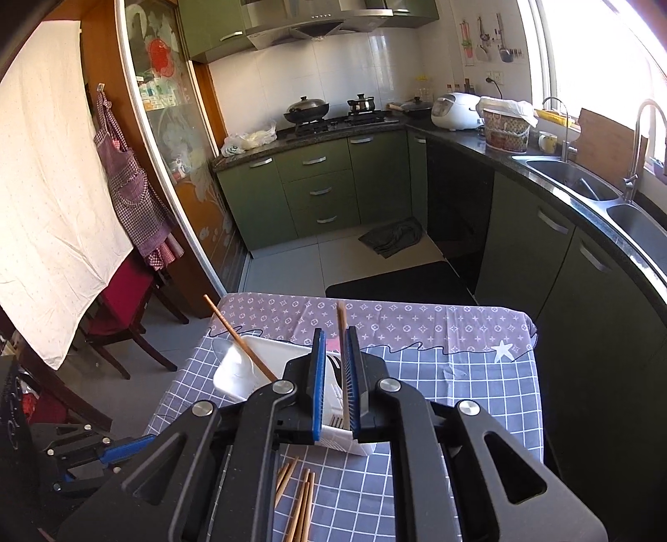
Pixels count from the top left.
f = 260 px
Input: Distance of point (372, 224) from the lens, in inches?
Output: 74.4
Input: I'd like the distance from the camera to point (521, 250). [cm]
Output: 71.6
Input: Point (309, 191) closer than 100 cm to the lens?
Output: No.
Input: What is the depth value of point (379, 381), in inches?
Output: 3.1
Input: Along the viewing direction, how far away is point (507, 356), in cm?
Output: 30.7
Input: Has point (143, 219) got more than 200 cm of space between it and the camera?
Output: No.
